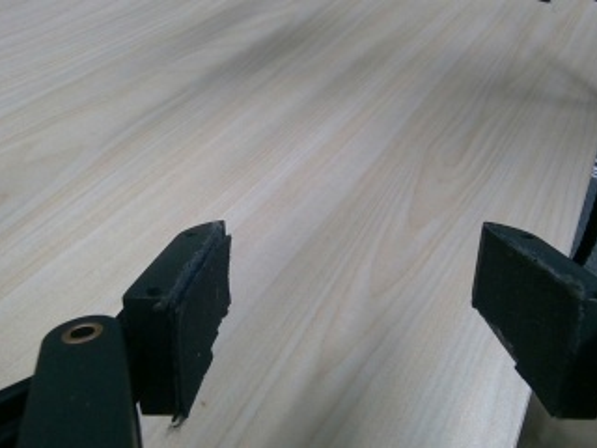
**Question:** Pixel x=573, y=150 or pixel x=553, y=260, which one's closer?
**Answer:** pixel x=553, y=260

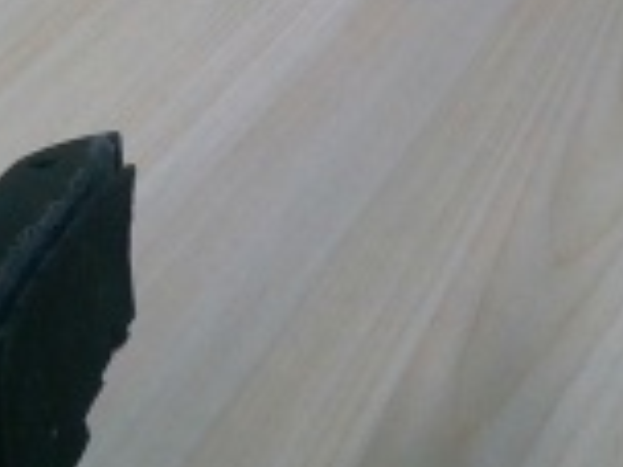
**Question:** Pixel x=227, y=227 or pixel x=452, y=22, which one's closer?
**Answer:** pixel x=227, y=227

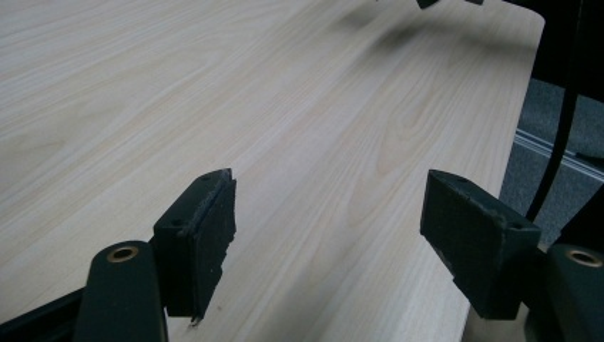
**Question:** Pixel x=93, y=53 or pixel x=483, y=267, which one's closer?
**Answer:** pixel x=483, y=267

